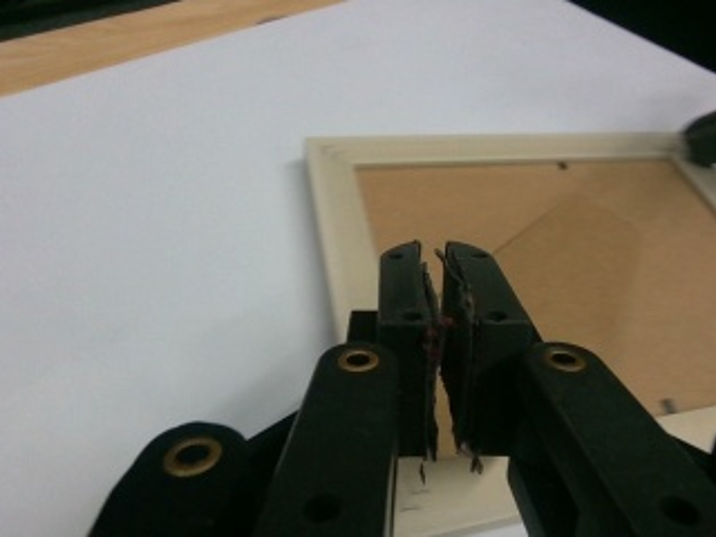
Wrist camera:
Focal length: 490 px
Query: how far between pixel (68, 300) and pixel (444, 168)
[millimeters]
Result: Just about 197 millimeters.
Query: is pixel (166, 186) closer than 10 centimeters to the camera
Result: No
